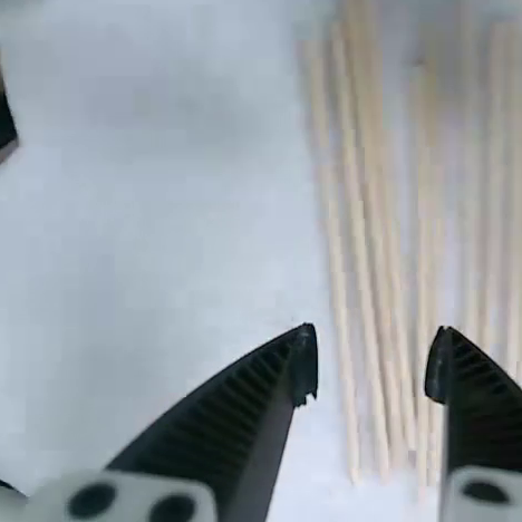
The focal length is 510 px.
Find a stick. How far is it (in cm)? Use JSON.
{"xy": [315, 61], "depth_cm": 18.9}
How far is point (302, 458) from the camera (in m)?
0.239
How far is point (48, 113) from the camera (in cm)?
18.4
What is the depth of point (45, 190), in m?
0.192
